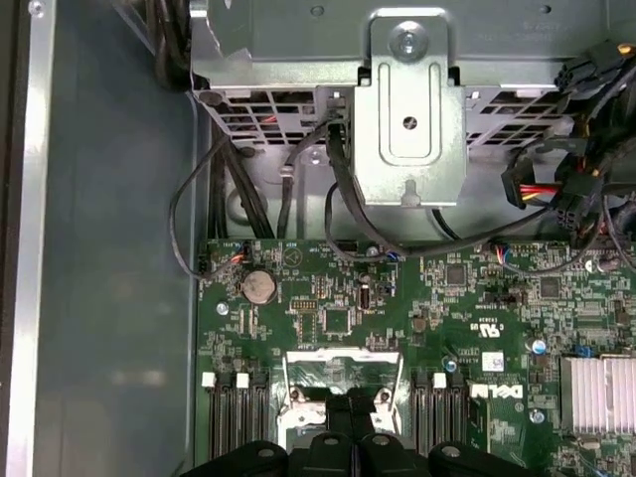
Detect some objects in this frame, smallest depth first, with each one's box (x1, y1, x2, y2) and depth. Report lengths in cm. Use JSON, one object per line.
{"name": "black cable connector", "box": [555, 41, 625, 93], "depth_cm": 15.7}
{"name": "black cable connector", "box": [552, 173, 603, 231], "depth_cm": 15.8}
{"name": "silver metal bracket", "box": [353, 8, 467, 207], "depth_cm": 16.8}
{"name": "black cable", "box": [327, 125, 551, 256], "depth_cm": 17.6}
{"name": "black cable connector", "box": [501, 157, 536, 210], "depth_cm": 20.6}
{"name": "black cable", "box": [276, 124, 327, 239], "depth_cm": 22.6}
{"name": "silver heat sink", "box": [561, 358, 636, 434], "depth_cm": 23.0}
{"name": "black cable", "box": [602, 196, 636, 273], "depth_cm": 23.2}
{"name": "black cable", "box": [502, 215, 603, 277], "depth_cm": 23.3}
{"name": "black cable", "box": [169, 136, 234, 280], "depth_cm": 23.6}
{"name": "black memory slot", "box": [450, 388, 468, 442], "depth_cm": 23.6}
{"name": "silver metal bracket", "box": [276, 348, 403, 448], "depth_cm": 23.8}
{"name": "black memory slot", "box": [432, 390, 447, 446], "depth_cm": 23.8}
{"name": "green circuit board", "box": [195, 239, 636, 477], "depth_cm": 24.2}
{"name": "black cable", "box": [324, 183, 386, 263], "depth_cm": 24.4}
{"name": "black cable", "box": [432, 209, 461, 240], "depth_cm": 25.2}

